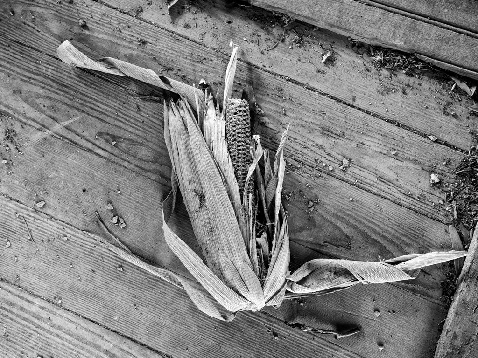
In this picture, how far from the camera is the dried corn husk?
14.8 inches
